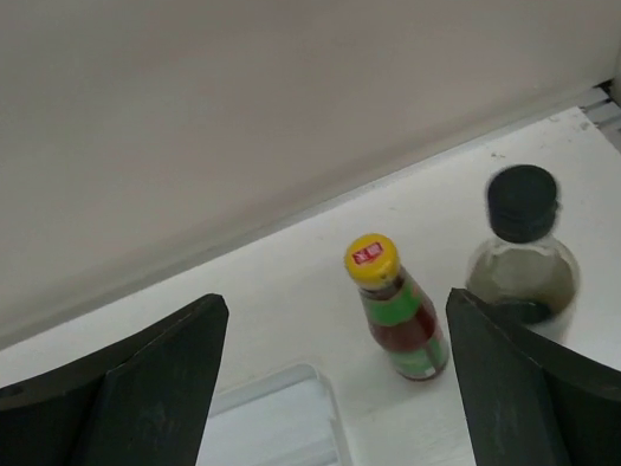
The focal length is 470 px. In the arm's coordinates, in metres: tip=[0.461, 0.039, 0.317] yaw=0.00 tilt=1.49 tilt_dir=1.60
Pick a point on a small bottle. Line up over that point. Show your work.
Small bottle: pixel (400, 311)
Where the gripper would land: (455, 463)
Offset right in the image ≈ -0.008 m
Offset up in the image ≈ 0.070 m
Image right, in the arm's axes = (cos(yaw), sin(yaw)) = (cos(0.00), sin(0.00)) = (1.000, 0.000)
Image up, in the arm's axes = (-sin(yaw), cos(yaw)) = (0.000, 1.000)
Move = offset right × image right + offset up × image up = -0.008 × (1.000, 0.000) + 0.070 × (0.000, 1.000) = (-0.008, 0.070) m
Target = tip + move = (0.461, 0.039) + (-0.008, 0.070) = (0.453, 0.109) m
Distance to move = √((-0.008)² + 0.070²) = 0.070 m
Already lined up (within 0.02 m)? 0.070 ≥ 0.02, so no
